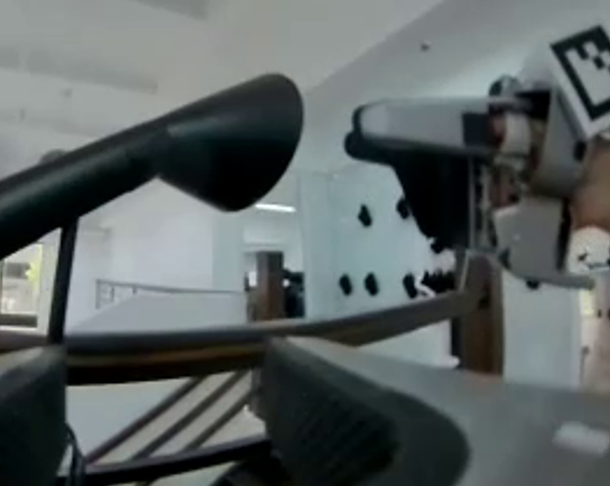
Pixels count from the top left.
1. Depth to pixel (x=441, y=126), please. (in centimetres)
Around 21.4cm.
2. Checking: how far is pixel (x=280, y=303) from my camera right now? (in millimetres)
Around 2730mm.
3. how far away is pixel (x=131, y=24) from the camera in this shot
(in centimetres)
Around 306.2cm.
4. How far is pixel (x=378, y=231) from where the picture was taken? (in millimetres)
Around 4433mm.
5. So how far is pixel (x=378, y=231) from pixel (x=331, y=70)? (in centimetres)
Around 249.1cm.
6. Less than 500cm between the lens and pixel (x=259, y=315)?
Yes.
